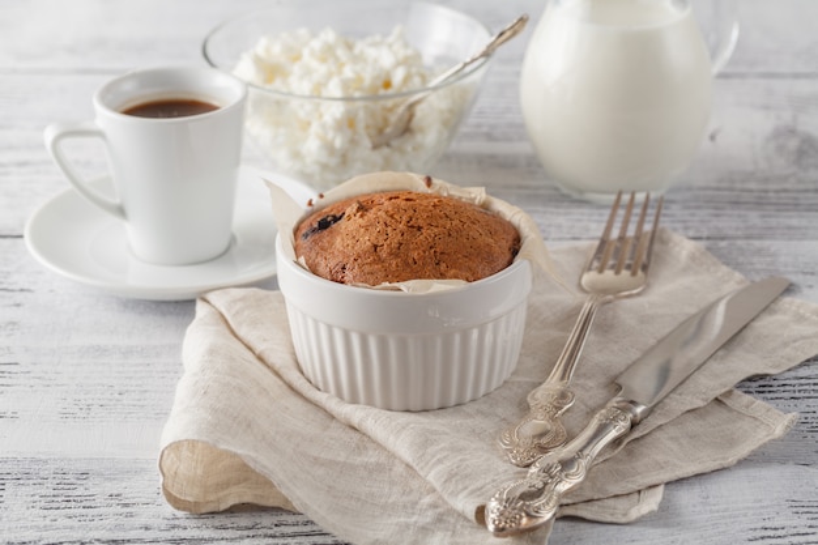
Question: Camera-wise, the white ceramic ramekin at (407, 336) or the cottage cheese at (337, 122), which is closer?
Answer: The white ceramic ramekin

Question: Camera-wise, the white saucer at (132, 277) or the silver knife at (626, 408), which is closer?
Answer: The silver knife

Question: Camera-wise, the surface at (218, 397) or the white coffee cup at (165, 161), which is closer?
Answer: The surface at (218, 397)

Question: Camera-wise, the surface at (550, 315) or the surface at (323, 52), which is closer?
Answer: The surface at (550, 315)

